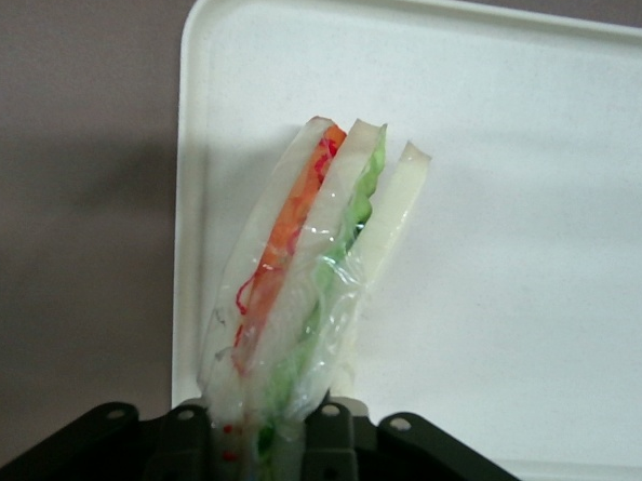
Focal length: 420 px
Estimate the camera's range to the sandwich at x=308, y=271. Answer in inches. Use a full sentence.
The sandwich at x=308, y=271 appears at a camera distance of 5 in.

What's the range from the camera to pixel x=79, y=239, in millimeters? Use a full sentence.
Pixel x=79, y=239 is at a depth of 214 mm.

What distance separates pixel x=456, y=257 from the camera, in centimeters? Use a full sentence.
The distance between the lens and pixel x=456, y=257 is 23 cm.

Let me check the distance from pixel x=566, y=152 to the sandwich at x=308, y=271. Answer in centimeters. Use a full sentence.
The direct distance between pixel x=566, y=152 and the sandwich at x=308, y=271 works out to 17 cm.

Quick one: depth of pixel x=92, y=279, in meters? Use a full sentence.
The distance between the lens and pixel x=92, y=279 is 0.22 m.

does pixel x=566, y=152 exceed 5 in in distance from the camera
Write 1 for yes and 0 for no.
1

